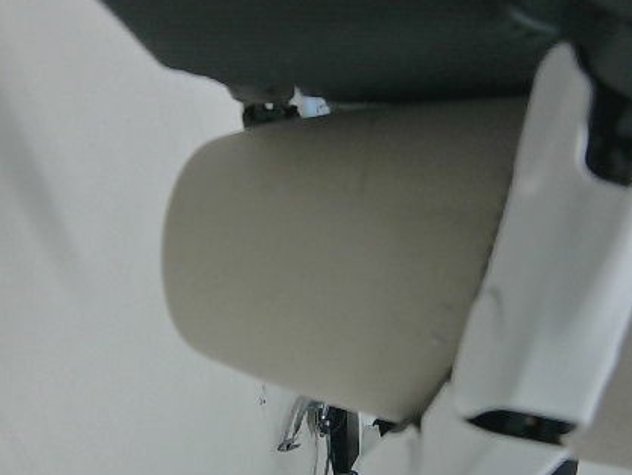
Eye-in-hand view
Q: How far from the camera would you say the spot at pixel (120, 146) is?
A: 405mm
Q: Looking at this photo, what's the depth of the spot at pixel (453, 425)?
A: 91mm
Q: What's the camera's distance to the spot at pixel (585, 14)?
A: 70mm
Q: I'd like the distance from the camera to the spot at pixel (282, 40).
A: 91mm
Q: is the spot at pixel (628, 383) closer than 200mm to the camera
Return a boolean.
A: true
